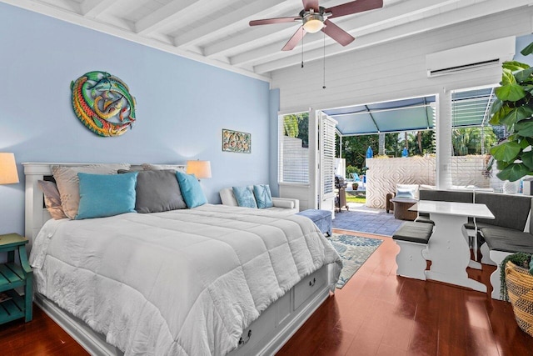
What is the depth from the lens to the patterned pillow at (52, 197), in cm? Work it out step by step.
Edge pixels: (45, 180), (59, 219)
Real size across the line of sight: about 37.5 cm
Apparent size = sqrt((59 - 45)^2 + (219 - 180)^2) = 41 px
Focal length: about 280 px
Distance = focal length * real size / apparent size = 280 * 37.5 / 41 = 256.1 cm
